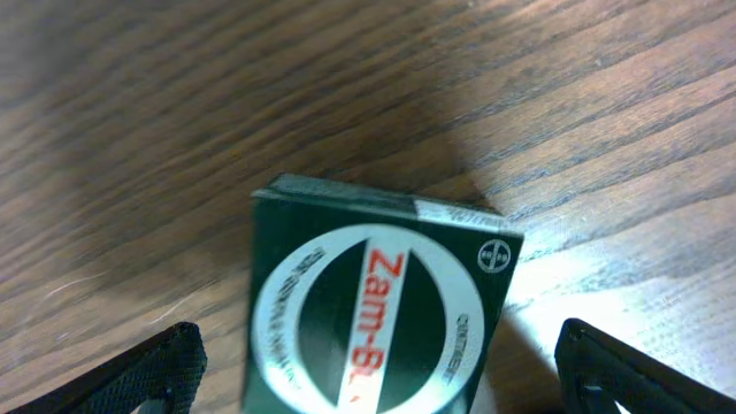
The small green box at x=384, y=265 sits 9cm from the camera.
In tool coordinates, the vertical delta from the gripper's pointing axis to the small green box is 2cm up.
